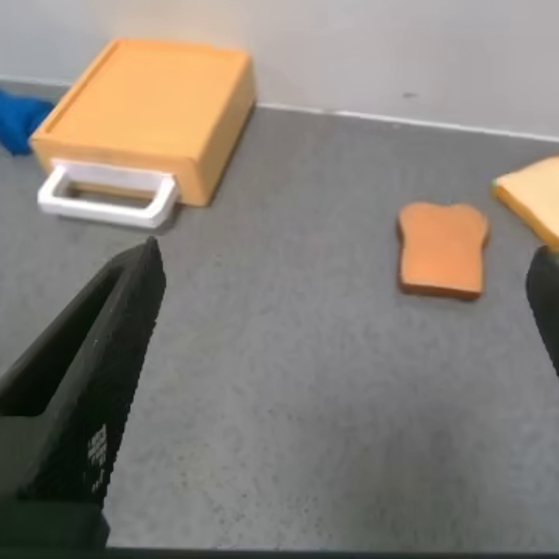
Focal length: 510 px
### Report the longest visible dimension of the white handle. Use inches. Roughly is fine.
6

### Let me know the depth of the white handle. Use inches. Roughly is fine.
22

